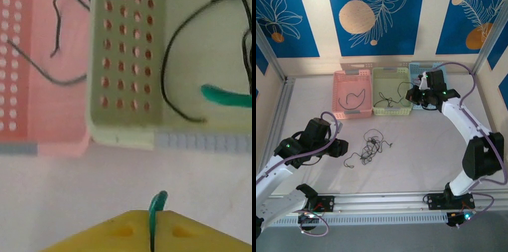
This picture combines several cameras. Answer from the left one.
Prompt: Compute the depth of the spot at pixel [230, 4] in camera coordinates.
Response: 29.8 cm

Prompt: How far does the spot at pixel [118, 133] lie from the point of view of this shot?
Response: 26.5 cm

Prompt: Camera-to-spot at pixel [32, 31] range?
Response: 48.2 cm

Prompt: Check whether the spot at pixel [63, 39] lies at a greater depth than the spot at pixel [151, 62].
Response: yes

